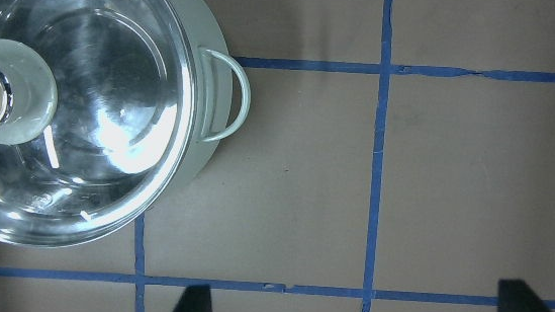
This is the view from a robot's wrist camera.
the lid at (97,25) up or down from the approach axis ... up
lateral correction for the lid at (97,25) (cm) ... left by 21.2
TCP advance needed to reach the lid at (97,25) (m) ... 0.278
